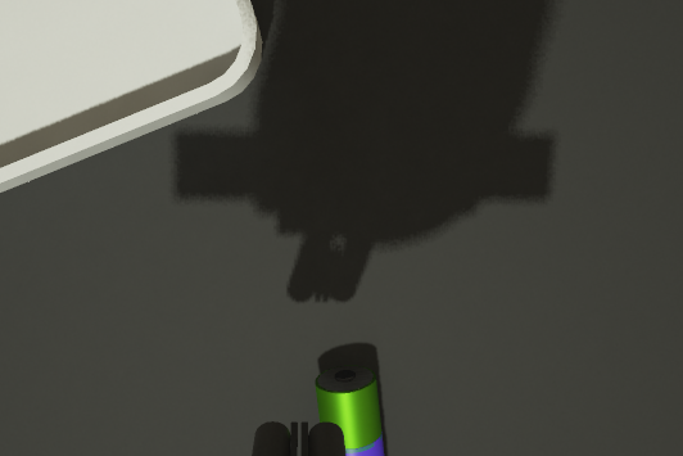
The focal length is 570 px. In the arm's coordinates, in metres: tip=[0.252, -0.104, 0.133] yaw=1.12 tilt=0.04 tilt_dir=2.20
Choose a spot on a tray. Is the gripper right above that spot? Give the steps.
Tray: pixel (60, 40)
Spot straight below the gripper: (297, 352)
Offset right in the picture ≈ -0.076 m
Offset up in the picture ≈ 0.105 m
Picture right, in the arm's axes = (cos(yaw), sin(yaw)) = (cos(1.12), sin(1.12)) = (0.436, 0.900)
Picture up, in the arm's axes = (-sin(yaw), cos(yaw)) = (-0.900, 0.436)
Move = offset right × picture right + offset up × picture up = -0.076 × (0.436, 0.900) + 0.105 × (-0.900, 0.436) = (-0.128, -0.023) m
Goal = tip + move = (0.252, -0.104) + (-0.128, -0.023) = (0.124, -0.127) m
Length of the move = √((-0.128)² + (-0.023)²) = 0.130 m
Lined up (within 0.02 m)? 0.130 ≥ 0.02, so no
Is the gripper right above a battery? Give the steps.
Battery: pixel (362, 437)
Spot straight below the gripper: (297, 352)
Offset right in the picture ≈ 0.022 m
Offset up in the picture ≈ -0.020 m
Picture right, in the arm's axes = (cos(yaw), sin(yaw)) = (cos(1.12), sin(1.12)) = (0.436, 0.900)
Picture up, in the arm's axes = (-sin(yaw), cos(yaw)) = (-0.900, 0.436)
Move = offset right × picture right + offset up × picture up = 0.022 × (0.436, 0.900) + (-0.020) × (-0.900, 0.436) = (0.028, 0.011) m
Goal = tip + move = (0.252, -0.104) + (0.028, 0.011) = (0.280, -0.093) m
Length of the move = √(0.028² + 0.011²) = 0.030 m
Lined up (within 0.02 m)? 0.030 ≥ 0.02, so no
